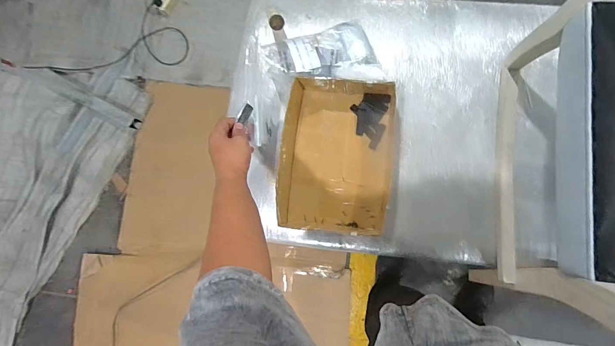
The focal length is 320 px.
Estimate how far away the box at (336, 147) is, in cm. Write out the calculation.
Opposite edges: (336, 79), (336, 232)
Physical span: about 32.5 cm
Span in pixels = 232 - 79 = 153 px
Distance from the camera = focal length * physical span / span in pixels = 320 * 32.5 / 153 = 68.0 cm
